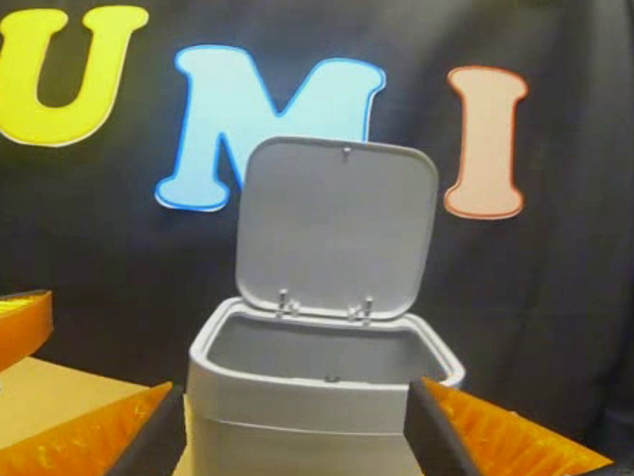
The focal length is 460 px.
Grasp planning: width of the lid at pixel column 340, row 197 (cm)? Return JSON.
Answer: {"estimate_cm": 19.1}
